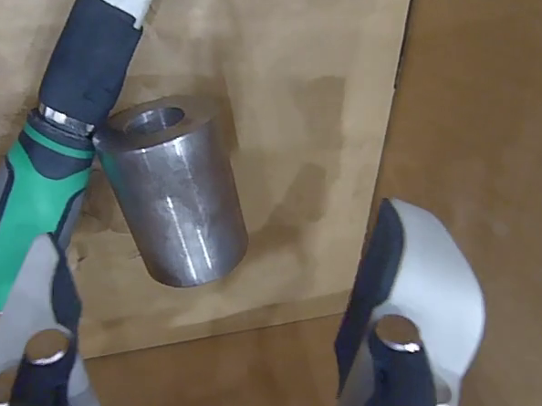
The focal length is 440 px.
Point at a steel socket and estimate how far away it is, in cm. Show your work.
Location: (174, 192)
Endpoints: (148, 102), (199, 285)
Span in the image = √((199 - 148)² + (285 - 102)²) = 190 px
Real span ≈ 6.1 cm
Distance = focal length · real span / span in the image = 440 · 6.1 / 190 = 14.1 cm
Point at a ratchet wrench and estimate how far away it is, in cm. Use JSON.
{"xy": [101, 46], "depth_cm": 11.9}
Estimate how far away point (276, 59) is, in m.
0.150
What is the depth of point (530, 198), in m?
0.112
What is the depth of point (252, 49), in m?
0.146
